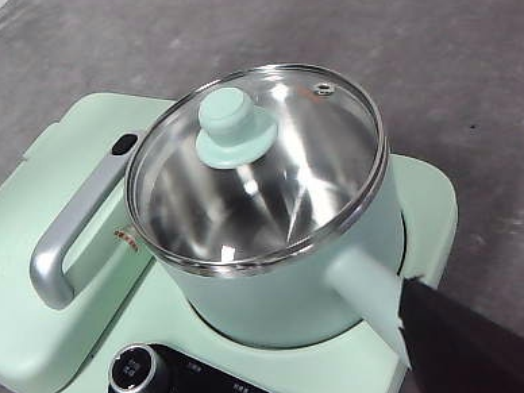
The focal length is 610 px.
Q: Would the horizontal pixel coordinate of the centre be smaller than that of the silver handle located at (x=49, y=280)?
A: No.
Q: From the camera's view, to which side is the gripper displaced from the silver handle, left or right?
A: Right.
